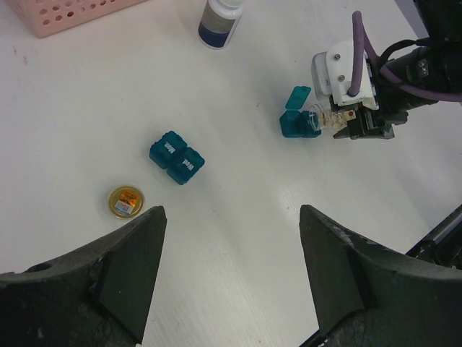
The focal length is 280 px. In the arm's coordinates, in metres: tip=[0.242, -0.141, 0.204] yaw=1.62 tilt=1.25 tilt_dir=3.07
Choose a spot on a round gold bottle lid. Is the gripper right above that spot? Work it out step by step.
Round gold bottle lid: at (127, 198)
Where the gripper would land: (176, 246)
Error right in the picture ≈ -0.058 m
Error up in the picture ≈ 0.047 m
Picture right, in the arm's axes = (cos(yaw), sin(yaw)) = (cos(1.62), sin(1.62)) = (-0.049, 0.999)
Picture up, in the arm's axes = (-sin(yaw), cos(yaw)) = (-0.999, -0.049)
Move = error right × picture right + error up × picture up = -0.058 × (-0.049, 0.999) + 0.047 × (-0.999, -0.049) = (-0.044, -0.060) m
Target = tip + move = (0.242, -0.141) + (-0.044, -0.060) = (0.198, -0.201) m
Distance to move = √((-0.044)² + (-0.060)²) = 0.074 m
Lined up (within 0.02 m)? 0.074 ≥ 0.02, so no
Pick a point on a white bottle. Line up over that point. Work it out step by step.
White bottle: at (221, 14)
Where the gripper would land: (176, 246)
Error right in the picture ≈ 0.030 m
Error up in the picture ≈ 0.290 m
Picture right, in the arm's axes = (cos(yaw), sin(yaw)) = (cos(1.62), sin(1.62)) = (-0.049, 0.999)
Picture up, in the arm's axes = (-sin(yaw), cos(yaw)) = (-0.999, -0.049)
Move = error right × picture right + error up × picture up = 0.030 × (-0.049, 0.999) + 0.290 × (-0.999, -0.049) = (-0.291, 0.016) m
Target = tip + move = (0.242, -0.141) + (-0.291, 0.016) = (-0.049, -0.125) m
Distance to move = √((-0.291)² + 0.016²) = 0.291 m
Lined up before moving (within 0.02 m)? 0.291 ≥ 0.02, so no
